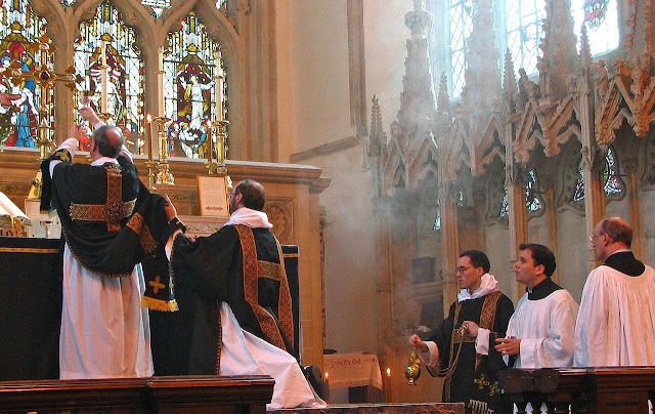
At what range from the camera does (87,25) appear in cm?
1369

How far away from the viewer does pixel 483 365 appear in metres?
6.48

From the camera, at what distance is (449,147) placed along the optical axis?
420 inches

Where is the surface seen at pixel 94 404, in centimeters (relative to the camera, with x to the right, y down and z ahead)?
(-78, 66, 363)

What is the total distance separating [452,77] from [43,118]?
621cm

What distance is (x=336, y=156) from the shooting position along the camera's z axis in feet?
42.8

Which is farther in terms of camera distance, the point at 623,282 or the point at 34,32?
the point at 34,32

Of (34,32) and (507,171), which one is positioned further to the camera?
(34,32)

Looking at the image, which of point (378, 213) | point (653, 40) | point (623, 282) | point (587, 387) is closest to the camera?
point (587, 387)

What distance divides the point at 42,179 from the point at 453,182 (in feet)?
16.9

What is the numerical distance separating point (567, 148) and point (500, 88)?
1.03 m

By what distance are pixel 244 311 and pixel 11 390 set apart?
279cm

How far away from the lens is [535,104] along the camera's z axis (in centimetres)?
948

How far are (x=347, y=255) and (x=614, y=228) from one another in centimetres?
653

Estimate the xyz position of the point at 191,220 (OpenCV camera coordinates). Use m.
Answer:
(-0.96, 0.10, 7.66)

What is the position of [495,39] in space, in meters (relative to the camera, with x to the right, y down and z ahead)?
(1.72, -1.71, 11.03)

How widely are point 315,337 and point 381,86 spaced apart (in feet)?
15.9

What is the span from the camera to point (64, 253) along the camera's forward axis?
6355mm

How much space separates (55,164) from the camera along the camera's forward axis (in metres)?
6.48

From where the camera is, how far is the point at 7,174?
26.2 feet

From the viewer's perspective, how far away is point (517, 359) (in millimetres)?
6293

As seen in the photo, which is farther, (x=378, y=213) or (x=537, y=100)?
(x=378, y=213)

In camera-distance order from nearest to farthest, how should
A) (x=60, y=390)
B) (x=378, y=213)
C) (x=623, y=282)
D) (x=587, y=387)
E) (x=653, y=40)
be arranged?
1. (x=60, y=390)
2. (x=587, y=387)
3. (x=623, y=282)
4. (x=653, y=40)
5. (x=378, y=213)
